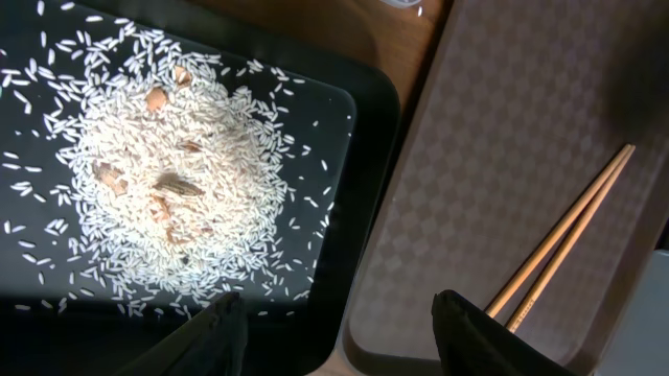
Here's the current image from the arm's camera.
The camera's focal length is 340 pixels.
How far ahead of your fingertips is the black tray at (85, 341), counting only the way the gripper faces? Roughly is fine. around 6 centimetres
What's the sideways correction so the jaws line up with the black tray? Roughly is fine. 14 centimetres left
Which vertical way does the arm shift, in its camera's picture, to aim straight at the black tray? down
